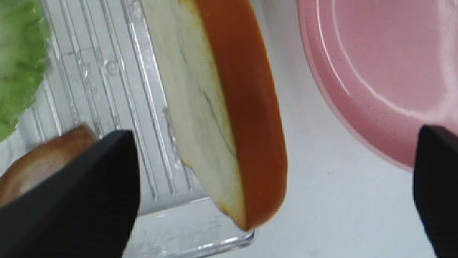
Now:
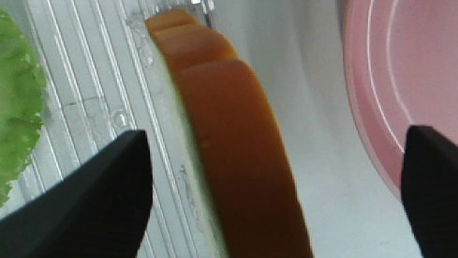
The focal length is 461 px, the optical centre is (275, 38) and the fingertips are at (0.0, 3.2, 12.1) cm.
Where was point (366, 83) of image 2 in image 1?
[316, 33]
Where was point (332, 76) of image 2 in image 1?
[288, 29]
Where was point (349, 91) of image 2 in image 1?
[303, 39]
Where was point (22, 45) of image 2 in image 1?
[31, 0]
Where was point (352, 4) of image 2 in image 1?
out of view
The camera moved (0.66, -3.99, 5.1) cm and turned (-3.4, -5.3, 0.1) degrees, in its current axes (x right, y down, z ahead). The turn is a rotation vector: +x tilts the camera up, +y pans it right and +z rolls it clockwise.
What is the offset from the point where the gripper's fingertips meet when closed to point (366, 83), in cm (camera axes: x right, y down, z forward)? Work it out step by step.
Same point in image 1: (316, 33)
Lens distortion: small
With the camera's turn undone = (316, 33) rotated by (3.4, 5.3, -0.1) degrees = (360, 5)
Shift in y = 5 - 83 = -78 px
Pixels from centre = 5 - 38 = -33 px
Depth = (focal length * move down - pixels from centre * move ahead) / shift = (461 * (-3.99) - (-33) * 5.1) / (-78) = (-1839.39 - (-168.3)) / (-78) = -1671.09 / (-78) = 21.4 cm
Right of the camera = (x - centre x) * depth / focal length = (366 - 275) * 21.4 / 461 = 4.2 cm
Down from the camera = (y - centre y) * depth / focal length = (83 - 38) * 21.4 / 461 = 2.1 cm
Offset = (right, down, depth) - fingertips = (4.2, 2.1, 21.4) - (0.0, 3.2, 12.1) = (4.2, -1.1, 9.3) cm
Is that point where the fingertips would close? no
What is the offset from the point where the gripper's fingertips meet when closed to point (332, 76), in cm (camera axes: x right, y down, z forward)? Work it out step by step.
Same point in image 1: (288, 29)
Lens distortion: small
With the camera's turn undone = (288, 29) rotated by (3.4, 5.3, -0.1) degrees = (331, 1)
Shift in y = 1 - 76 = -75 px
Pixels from centre = 1 - 38 = -37 px
Depth = (focal length * move down - pixels from centre * move ahead) / shift = (461 * (-3.99) - (-37) * 5.1) / (-75) = (-1839.39 - (-188.7)) / (-75) = -1650.69 / (-75) = 22.0 cm
Right of the camera = (x - centre x) * depth / focal length = (332 - 275) * 22.0 / 461 = 2.7 cm
Down from the camera = (y - centre y) * depth / focal length = (76 - 38) * 22.0 / 461 = 1.8 cm
Offset = (right, down, depth) - fingertips = (2.7, 1.8, 22.0) - (0.0, 3.2, 12.1) = (2.7, -1.4, 9.9) cm
Is that point where the fingertips would close? no
